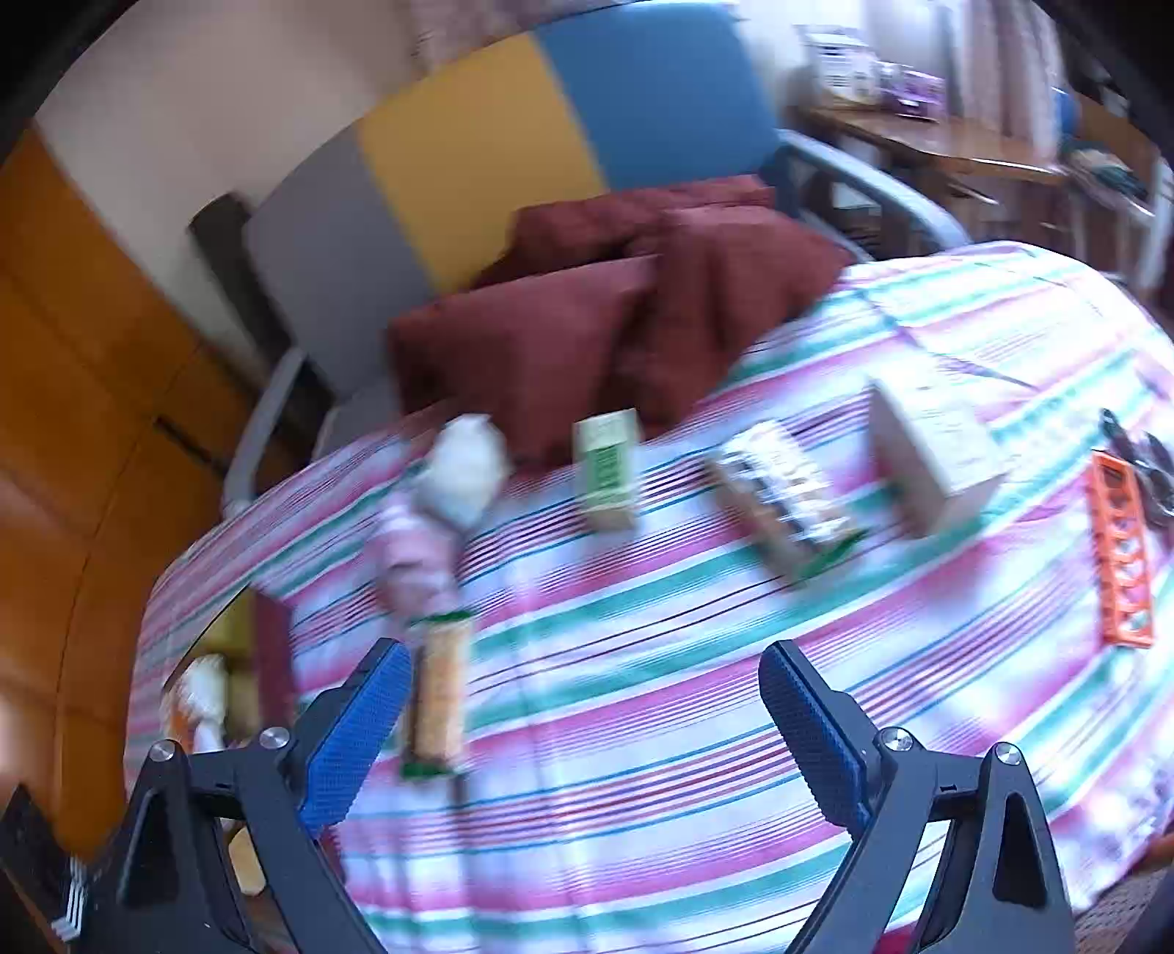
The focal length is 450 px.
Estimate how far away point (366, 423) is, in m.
0.848
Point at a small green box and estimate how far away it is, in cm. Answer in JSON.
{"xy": [604, 470], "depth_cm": 28.2}
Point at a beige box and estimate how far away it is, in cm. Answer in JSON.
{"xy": [932, 456], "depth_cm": 19.5}
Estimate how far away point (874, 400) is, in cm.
24.0
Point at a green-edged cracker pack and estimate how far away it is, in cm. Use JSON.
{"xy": [436, 700], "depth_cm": 25.3}
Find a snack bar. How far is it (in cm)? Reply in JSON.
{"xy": [785, 500], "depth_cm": 24.5}
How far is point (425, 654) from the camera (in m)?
0.273
